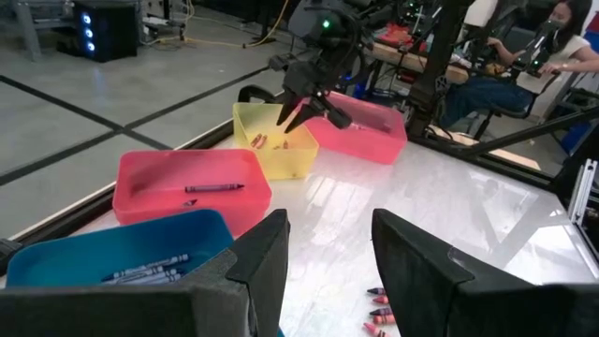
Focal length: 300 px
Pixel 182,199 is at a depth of 18 inches.
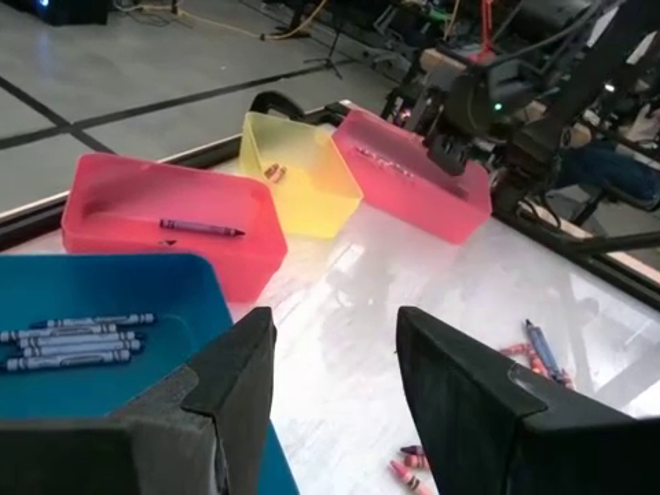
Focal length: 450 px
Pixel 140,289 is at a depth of 14 inches.
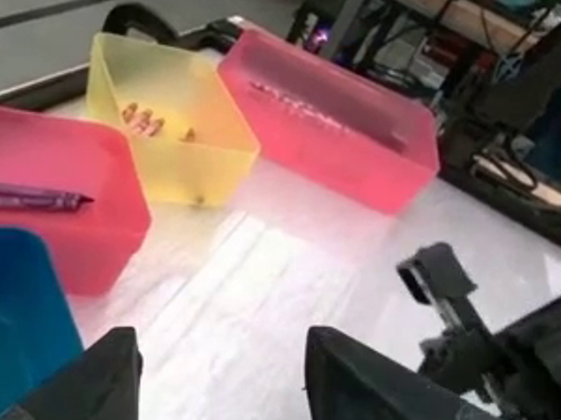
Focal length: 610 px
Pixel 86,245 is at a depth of 14 inches.
